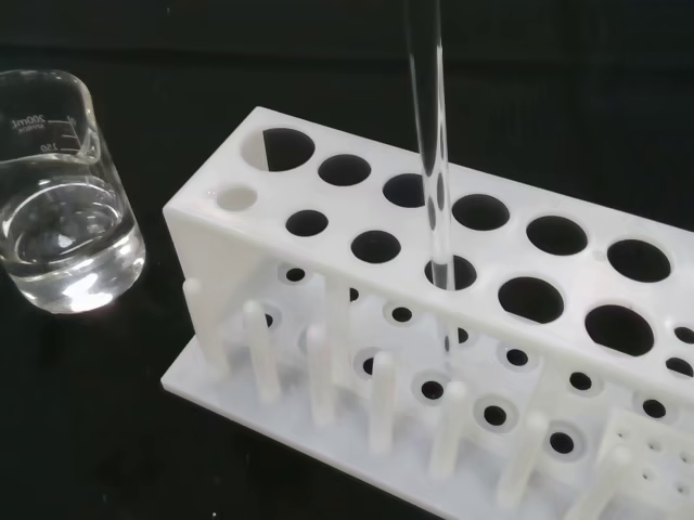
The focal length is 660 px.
### Looking at this photo, what's the depth of the surface at column 130, row 196? Round it. Don't use digits.
Thirty-eight centimetres

### Looking at this photo, is the surface at column 311, row 438 farther from the camera than the surface at column 609, row 303? Return a boolean.
True

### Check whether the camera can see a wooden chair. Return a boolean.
False

